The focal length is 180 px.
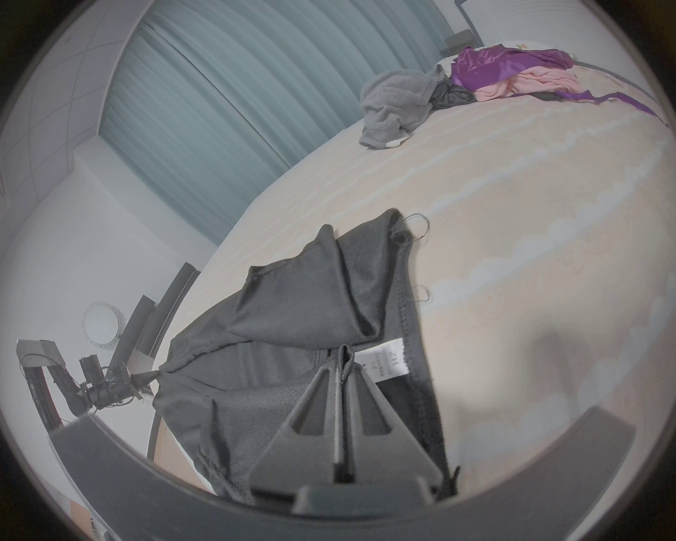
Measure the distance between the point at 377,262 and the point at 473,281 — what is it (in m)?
0.06

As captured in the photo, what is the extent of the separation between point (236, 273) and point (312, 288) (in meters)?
0.29

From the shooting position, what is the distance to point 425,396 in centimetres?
6.9

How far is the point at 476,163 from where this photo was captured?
13.4cm

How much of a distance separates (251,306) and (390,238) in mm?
168

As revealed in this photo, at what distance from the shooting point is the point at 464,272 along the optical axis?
0.09m

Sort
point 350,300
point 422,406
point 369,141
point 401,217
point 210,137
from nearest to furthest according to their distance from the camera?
point 422,406 < point 350,300 < point 401,217 < point 369,141 < point 210,137

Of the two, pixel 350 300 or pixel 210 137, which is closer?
pixel 350 300

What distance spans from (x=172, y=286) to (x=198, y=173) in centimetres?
131.1

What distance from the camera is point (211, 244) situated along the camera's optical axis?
7.334 ft

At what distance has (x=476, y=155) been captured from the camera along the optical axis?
0.460 ft

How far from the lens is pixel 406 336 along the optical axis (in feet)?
0.30

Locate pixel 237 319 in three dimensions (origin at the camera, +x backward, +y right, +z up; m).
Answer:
(-0.198, -0.119, -0.058)

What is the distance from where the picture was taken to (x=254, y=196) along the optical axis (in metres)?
1.70

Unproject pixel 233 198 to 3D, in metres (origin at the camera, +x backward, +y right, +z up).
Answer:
(-1.745, -1.130, 0.776)

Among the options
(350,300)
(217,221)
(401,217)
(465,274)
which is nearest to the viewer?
(465,274)

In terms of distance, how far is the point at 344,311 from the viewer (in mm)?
112

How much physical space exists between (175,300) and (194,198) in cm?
122.2

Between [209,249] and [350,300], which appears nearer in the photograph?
[350,300]

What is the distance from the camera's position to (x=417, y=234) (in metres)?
0.13

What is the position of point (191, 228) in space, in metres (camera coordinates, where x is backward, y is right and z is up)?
(-2.036, -1.992, 0.564)

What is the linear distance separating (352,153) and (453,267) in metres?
0.41

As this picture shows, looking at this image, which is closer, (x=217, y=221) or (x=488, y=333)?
(x=488, y=333)
